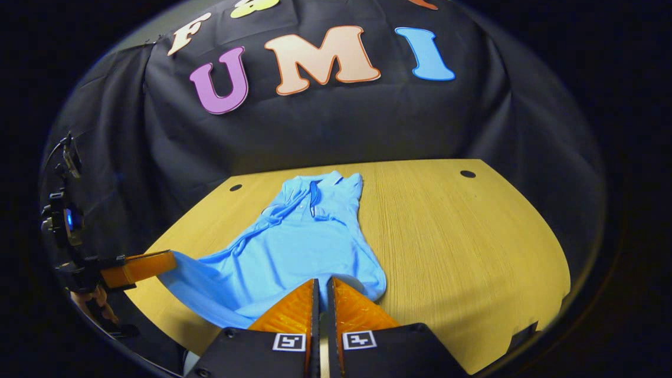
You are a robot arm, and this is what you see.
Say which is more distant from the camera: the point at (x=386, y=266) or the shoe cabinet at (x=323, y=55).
I can't spot any shoe cabinet.
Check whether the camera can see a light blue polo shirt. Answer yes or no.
Yes.
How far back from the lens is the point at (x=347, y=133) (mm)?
641 mm.
